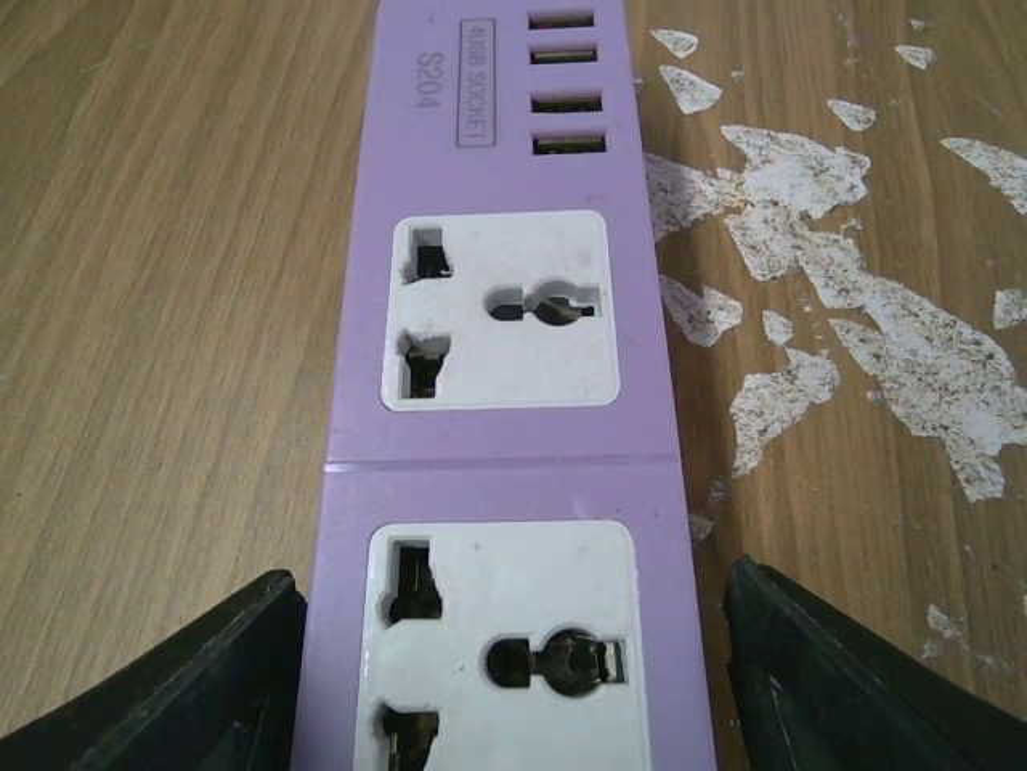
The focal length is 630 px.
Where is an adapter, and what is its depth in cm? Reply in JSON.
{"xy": [504, 611], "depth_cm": 7.8}
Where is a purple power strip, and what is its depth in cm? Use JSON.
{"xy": [454, 151], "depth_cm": 10.8}
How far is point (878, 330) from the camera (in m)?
0.124
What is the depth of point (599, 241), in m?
0.099
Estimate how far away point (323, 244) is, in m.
0.138
